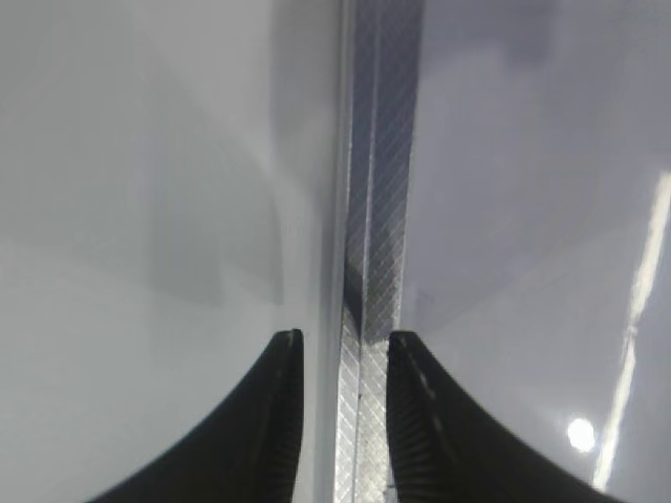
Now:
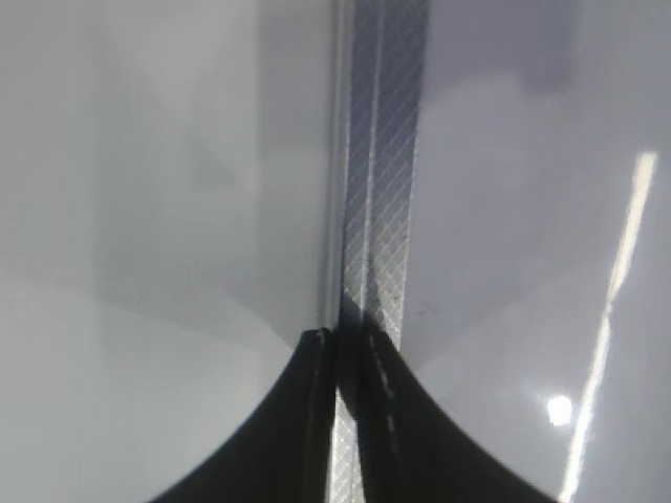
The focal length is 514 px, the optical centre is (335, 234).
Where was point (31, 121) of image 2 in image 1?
[85, 136]
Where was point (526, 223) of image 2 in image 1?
[517, 227]
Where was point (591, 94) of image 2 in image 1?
[572, 111]
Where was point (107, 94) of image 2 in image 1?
[148, 114]
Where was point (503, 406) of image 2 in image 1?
[502, 399]
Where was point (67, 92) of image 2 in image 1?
[115, 113]
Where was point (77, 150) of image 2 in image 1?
[121, 161]
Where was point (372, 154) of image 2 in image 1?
[375, 164]
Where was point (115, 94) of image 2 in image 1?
[155, 114]
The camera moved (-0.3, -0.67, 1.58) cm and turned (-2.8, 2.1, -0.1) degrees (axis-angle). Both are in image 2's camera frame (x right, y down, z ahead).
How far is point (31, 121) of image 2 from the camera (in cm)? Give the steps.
Match in image 1: (85, 136)
Lens distortion: small
With the camera's turn undone = (85, 136) rotated by (2.8, -2.1, 0.1) degrees = (59, 107)
Parallax in x = 59 − 31 = 28 px
Pixels from centre = 59 − 335 = -276 px
Depth = (focal length × move right − pixels from centre × move ahead) ÷ parallax = (514 × (-0.3) − (-276) × 1.58) ÷ 28 = (-154.2 − (-436.08)) ÷ 28 = 281.88 ÷ 28 = 10.1 cm
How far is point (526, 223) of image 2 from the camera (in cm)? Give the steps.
Match in image 1: (517, 227)
Lens distortion: small
With the camera's turn undone = (517, 227) rotated by (2.8, -2.1, 0.1) degrees = (496, 202)
Parallax in x = 496 − 526 = -30 px
Pixels from centre = 496 − 335 = 161 px
Depth = (focal length × move right − pixels from centre × move ahead) ÷ parallax = (514 × (-0.3) − 161 × 1.58) ÷ (-30) = (-154.2 − 254.38) ÷ (-30) = -408.58 ÷ (-30) = 13.6 cm
